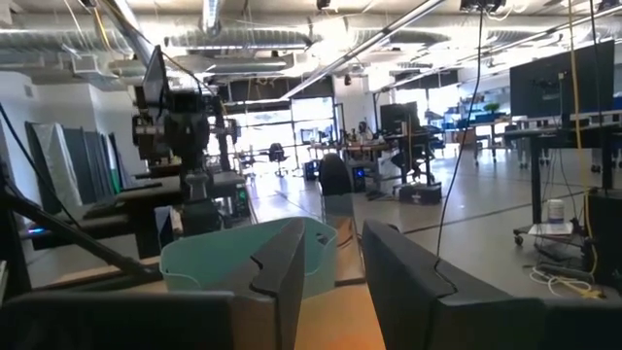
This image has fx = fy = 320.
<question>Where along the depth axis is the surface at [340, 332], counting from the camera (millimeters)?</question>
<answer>443 millimeters, roughly.</answer>
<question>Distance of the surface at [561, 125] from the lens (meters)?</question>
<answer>Looks like 2.325 meters.</answer>
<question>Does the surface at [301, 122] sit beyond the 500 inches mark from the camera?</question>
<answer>Nope.</answer>
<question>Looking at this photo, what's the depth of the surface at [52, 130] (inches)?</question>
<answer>Around 163.0 inches.</answer>
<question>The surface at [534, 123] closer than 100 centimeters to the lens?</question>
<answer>Nope.</answer>
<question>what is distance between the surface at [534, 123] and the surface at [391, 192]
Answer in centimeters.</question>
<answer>Around 214.9 centimeters.</answer>
